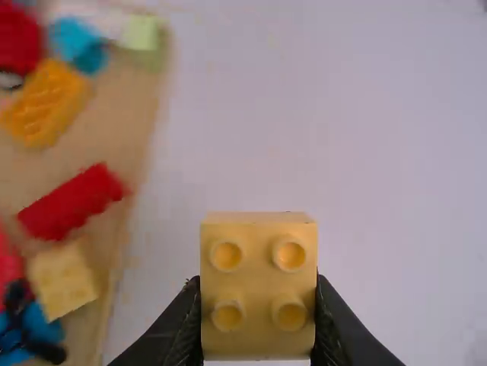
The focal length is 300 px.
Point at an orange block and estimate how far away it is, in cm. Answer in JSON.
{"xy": [46, 103], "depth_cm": 22.5}
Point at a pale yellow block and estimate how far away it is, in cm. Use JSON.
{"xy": [259, 286], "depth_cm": 8.0}
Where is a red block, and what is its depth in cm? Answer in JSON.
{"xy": [72, 201], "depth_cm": 20.9}
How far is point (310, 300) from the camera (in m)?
0.081
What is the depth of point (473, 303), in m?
0.267
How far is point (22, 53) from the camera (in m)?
0.234
